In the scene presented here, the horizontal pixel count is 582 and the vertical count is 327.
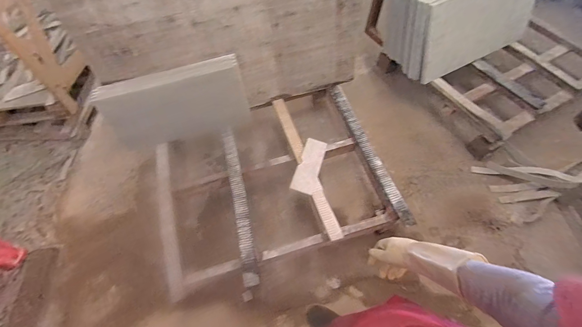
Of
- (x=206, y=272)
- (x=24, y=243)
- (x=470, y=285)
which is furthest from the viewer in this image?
(x=24, y=243)

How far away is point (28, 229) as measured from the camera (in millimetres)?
1348

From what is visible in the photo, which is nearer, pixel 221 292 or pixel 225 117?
pixel 221 292

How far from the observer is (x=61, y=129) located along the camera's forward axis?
163.2 cm

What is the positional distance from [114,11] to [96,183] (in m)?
0.867

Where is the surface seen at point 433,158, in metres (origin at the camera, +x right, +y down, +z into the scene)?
(0.752, -0.027, 1.518)

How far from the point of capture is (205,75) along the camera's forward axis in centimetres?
132.0

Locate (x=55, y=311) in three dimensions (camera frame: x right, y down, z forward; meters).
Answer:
(-0.972, 0.613, 1.184)

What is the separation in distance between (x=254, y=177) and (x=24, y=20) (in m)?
1.218

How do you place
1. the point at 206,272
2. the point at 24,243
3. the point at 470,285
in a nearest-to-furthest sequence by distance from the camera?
the point at 470,285 → the point at 206,272 → the point at 24,243

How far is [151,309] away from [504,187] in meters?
1.698

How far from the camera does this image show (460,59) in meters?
1.554

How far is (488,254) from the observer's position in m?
1.250

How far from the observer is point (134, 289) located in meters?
1.233

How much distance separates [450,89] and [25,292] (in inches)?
86.08

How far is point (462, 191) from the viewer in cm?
139.9

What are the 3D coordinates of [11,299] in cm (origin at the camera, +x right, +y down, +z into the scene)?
(-124.2, 60.4, 127.2)

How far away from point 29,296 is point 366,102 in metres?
1.939

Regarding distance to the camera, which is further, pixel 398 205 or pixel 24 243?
pixel 24 243

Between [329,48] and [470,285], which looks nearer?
[470,285]

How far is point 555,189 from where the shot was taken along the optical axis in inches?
52.72

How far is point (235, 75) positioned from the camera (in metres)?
1.358

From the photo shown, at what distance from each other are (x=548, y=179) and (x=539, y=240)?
11.98 inches
